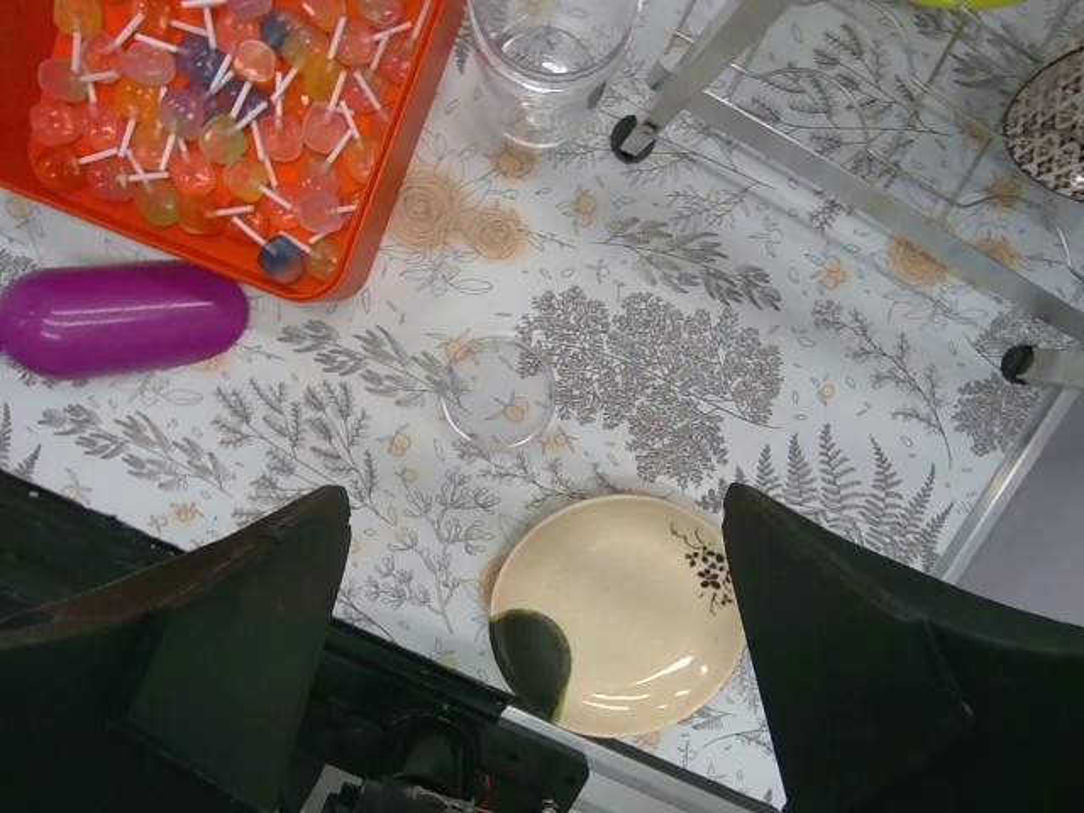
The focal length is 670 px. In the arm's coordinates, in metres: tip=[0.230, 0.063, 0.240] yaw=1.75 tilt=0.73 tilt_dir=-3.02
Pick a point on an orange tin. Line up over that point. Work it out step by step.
Orange tin: at (31, 41)
Where the gripper would land: (523, 390)
Offset right in the image ≈ -0.237 m
Offset up in the image ≈ 0.173 m
Image right, in the arm's axes = (cos(yaw), sin(yaw)) = (cos(1.75), sin(1.75)) = (-0.178, 0.984)
Image up, in the arm's axes = (-sin(yaw), cos(yaw)) = (-0.984, -0.178)
Move = offset right × image right + offset up × image up = -0.237 × (-0.178, 0.984) + 0.173 × (-0.984, -0.178) = (-0.128, -0.264) m
Goal = tip + move = (0.230, 0.063) + (-0.128, -0.264) = (0.102, -0.201) m
Length of the move = √((-0.128)² + (-0.264)²) = 0.293 m
Already lined up (within 0.02 m)? 0.293 ≥ 0.02, so no
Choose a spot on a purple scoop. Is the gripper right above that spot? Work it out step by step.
Purple scoop: at (73, 322)
Where the gripper would land: (523, 390)
Offset right in the image ≈ -0.222 m
Offset up in the image ≈ 0.039 m
Image right, in the arm's axes = (cos(yaw), sin(yaw)) = (cos(1.75), sin(1.75)) = (-0.178, 0.984)
Image up, in the arm's axes = (-sin(yaw), cos(yaw)) = (-0.984, -0.178)
Move = offset right × image right + offset up × image up = -0.222 × (-0.178, 0.984) + 0.039 × (-0.984, -0.178) = (0.001, -0.225) m
Goal = tip + move = (0.230, 0.063) + (0.001, -0.225) = (0.231, -0.162) m
Length of the move = √(0.001² + (-0.225)²) = 0.225 m
Lined up (within 0.02 m)? 0.225 ≥ 0.02, so no
